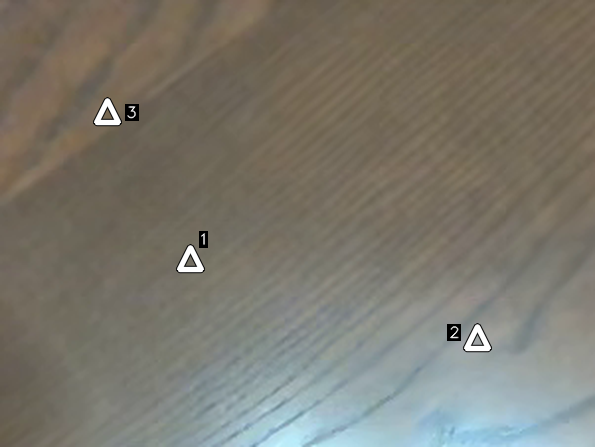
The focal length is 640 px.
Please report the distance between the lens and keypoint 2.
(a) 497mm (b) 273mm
(b)
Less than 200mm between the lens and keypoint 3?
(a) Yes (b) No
(b)
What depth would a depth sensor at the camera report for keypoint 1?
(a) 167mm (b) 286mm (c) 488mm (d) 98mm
(b)
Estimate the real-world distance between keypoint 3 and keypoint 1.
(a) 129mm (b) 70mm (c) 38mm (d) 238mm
(b)
